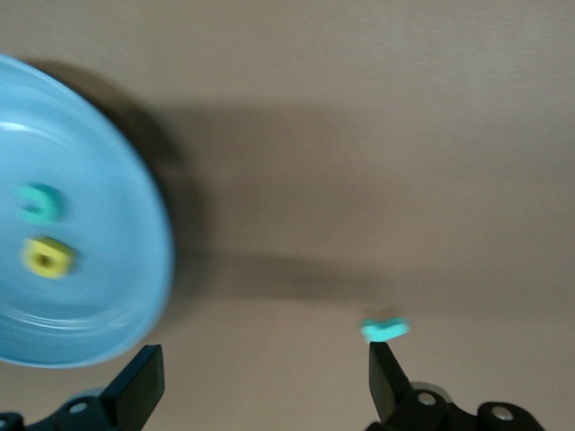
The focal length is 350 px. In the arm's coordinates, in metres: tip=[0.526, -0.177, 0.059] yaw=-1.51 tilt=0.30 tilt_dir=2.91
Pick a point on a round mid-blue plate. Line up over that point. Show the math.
Round mid-blue plate: at (86, 242)
Where the gripper would land: (283, 276)
Error right in the image ~ -0.128 m
Error up in the image ~ 0.024 m
Image right, in the arm's axes = (cos(yaw), sin(yaw)) = (cos(-1.51), sin(-1.51)) = (0.061, -0.998)
Image up, in the arm's axes = (-sin(yaw), cos(yaw)) = (0.998, 0.061)
Move = error right * image right + error up * image up = -0.128 * (0.061, -0.998) + 0.024 * (0.998, 0.061) = (0.016, 0.129) m
New position = tip + move = (0.526, -0.177) + (0.016, 0.129) = (0.542, -0.048) m
Length of the move = sqrt(0.016**2 + 0.129**2) = 0.130 m
Lined up already (within 0.02 m)? 0.130 >= 0.02, so no
